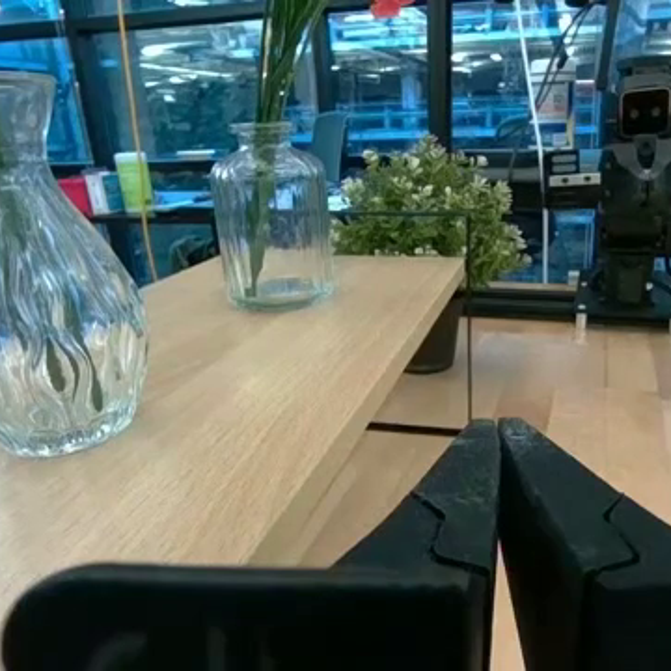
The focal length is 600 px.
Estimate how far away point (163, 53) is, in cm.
351.2
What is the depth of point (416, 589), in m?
0.035
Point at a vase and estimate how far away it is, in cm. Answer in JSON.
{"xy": [32, 315], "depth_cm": 17.8}
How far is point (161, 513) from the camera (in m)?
0.169
